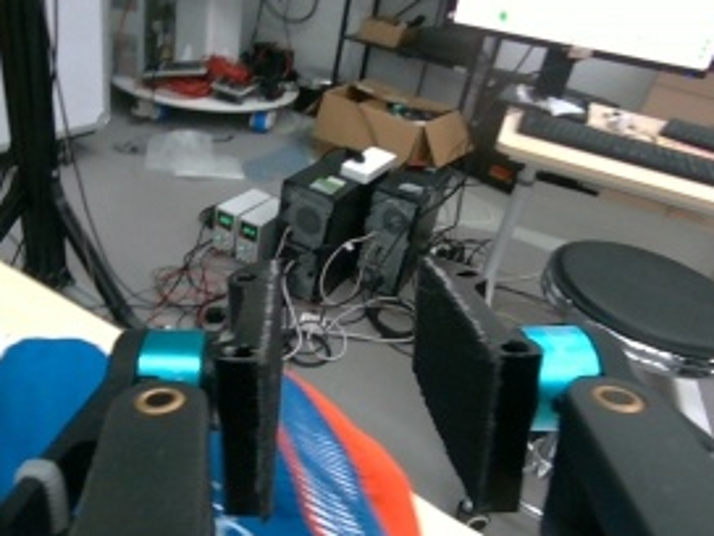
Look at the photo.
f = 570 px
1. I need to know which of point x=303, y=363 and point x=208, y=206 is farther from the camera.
Point x=208, y=206 sits farther back.
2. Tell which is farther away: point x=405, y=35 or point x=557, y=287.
Point x=405, y=35, it's more distant.
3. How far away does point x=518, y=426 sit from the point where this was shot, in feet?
Looks like 0.3 feet.
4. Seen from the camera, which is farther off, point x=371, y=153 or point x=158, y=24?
Point x=158, y=24 is the farther one.
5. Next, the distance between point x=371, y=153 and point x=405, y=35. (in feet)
About 4.7 feet, straight-line.
